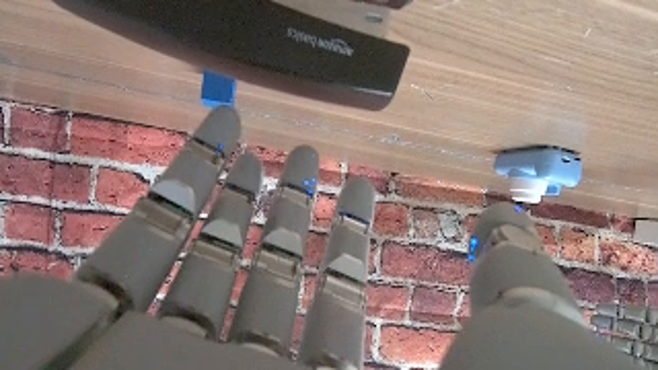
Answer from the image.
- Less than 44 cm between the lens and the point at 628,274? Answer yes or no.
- No.
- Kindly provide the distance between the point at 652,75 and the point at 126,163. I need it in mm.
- 695 mm.
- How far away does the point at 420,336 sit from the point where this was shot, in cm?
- 80.9 cm.
